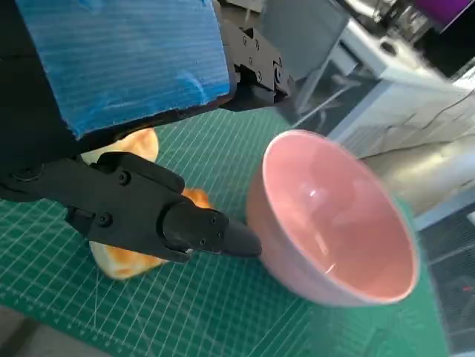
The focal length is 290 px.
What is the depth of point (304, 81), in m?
0.949
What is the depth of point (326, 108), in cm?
107.0
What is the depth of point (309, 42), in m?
0.883
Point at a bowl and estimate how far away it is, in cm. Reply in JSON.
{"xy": [329, 226], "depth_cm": 37.8}
